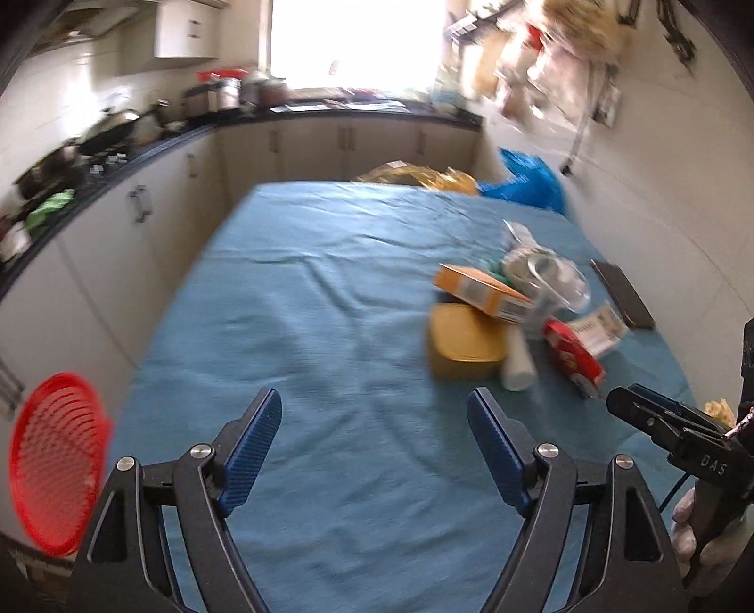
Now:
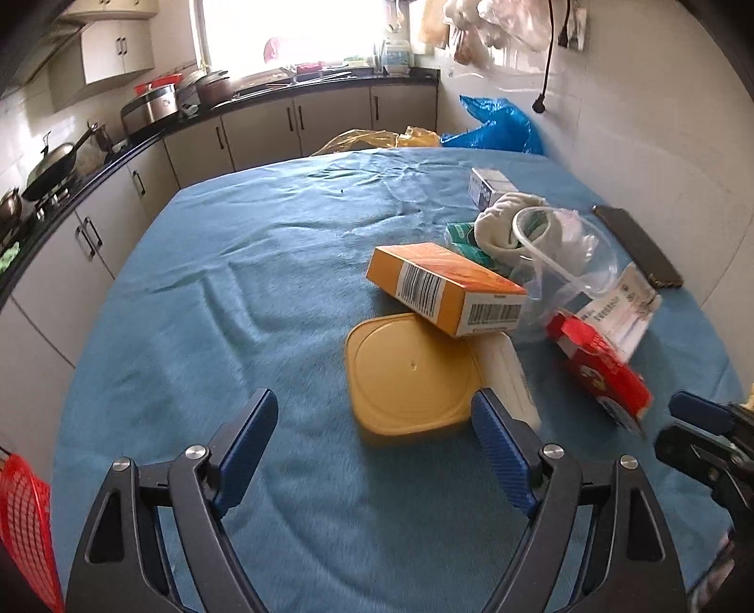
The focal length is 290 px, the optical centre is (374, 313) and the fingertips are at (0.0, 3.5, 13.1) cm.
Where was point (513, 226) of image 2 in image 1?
[529, 265]
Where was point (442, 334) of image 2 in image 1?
[486, 316]
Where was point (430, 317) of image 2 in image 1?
[478, 306]
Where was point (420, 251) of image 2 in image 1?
[472, 272]
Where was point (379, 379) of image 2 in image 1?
[452, 334]
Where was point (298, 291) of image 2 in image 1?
[386, 284]
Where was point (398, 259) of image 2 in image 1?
[458, 273]
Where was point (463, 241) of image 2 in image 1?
[495, 271]
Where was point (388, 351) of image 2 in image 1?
[454, 320]
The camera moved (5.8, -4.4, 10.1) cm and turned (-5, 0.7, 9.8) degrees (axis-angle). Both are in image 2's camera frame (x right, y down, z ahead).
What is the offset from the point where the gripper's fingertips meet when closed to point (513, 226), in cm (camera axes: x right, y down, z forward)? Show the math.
Match in image 1: (529, 265)
Lens distortion: too large to triangulate
Depth by eye ≈ 14.2 cm
Right of the camera ≈ 7.7 cm
Down from the camera ≈ -4.8 cm
From the fingertips = (right, down, depth) - fingertips = (7.7, -4.8, 14.2) - (0.0, 3.5, 13.1) = (7.7, -8.3, 1.1) cm
If I closed now, would that point be between the fingertips? no
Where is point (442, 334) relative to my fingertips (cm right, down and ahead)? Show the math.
Match in image 1: (486, 316)
Lens distortion: small
Without the rotation = (486, 316) rotated by (5, -0.7, -9.8) degrees = (479, 272)
Parallax in y = 272 - 334 = -62 px
Pixels from centre = 272 - 313 = -41 px
Depth = (focal length · move down - pixels from centre · move ahead) / parallax = (290 · (-4.4) - (-41) · 10.1) / (-62) = (-1276 - (-414.1)) / (-62) = -861.9 / (-62) = 13.9 cm
Right of the camera = (x - centre x) · depth / focal length = (442 - 374) · 13.9 / 290 = 3.3 cm
Down from the camera = (y - centre y) · depth / focal length = (334 - 313) · 13.9 / 290 = 1.0 cm
From the fingertips = (right, down, depth) - fingertips = (3.3, 1.0, 13.9) - (0.0, 3.5, 13.1) = (3.3, -2.5, 0.8) cm
If I closed now, would that point be between the fingertips? no
